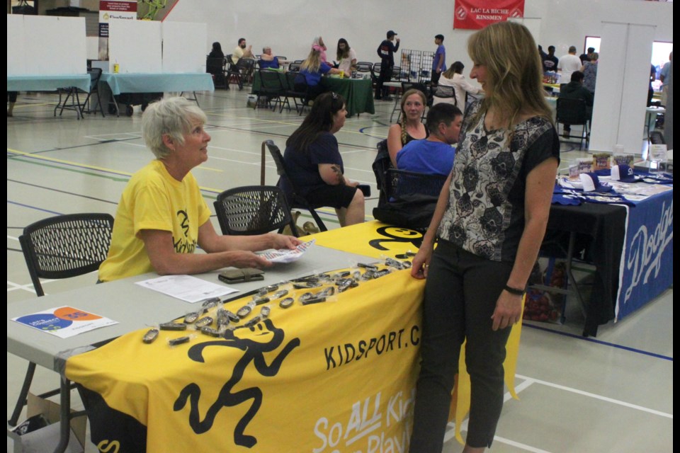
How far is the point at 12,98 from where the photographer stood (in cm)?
1195

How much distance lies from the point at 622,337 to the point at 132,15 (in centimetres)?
1172

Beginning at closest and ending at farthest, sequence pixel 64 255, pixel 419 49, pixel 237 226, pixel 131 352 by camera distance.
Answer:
pixel 131 352 < pixel 64 255 < pixel 237 226 < pixel 419 49

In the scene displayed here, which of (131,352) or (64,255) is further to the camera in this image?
(64,255)

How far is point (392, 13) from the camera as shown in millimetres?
20891

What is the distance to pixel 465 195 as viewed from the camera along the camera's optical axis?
7.42ft

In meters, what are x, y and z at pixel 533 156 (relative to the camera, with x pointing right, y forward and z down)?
(0.53, 2.11, -0.19)

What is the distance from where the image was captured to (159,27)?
12.8 m

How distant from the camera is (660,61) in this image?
64.2 feet

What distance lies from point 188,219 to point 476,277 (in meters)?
1.00

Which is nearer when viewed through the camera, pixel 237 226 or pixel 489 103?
pixel 489 103

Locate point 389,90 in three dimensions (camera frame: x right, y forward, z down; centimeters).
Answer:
(123, 1927, -340)

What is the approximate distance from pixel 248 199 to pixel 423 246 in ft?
3.91

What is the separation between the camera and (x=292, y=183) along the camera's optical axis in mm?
4652

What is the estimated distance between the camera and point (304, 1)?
2072cm

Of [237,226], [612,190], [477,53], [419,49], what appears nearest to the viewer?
[477,53]

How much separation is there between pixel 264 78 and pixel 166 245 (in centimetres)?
1279

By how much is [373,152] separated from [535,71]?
7893 millimetres

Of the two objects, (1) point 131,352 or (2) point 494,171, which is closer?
(1) point 131,352

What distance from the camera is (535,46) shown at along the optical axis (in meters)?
2.13

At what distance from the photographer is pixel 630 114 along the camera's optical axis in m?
10.4

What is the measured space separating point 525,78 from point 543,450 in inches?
56.1

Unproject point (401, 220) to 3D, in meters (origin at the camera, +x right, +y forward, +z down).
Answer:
(0.28, 3.49, -0.03)
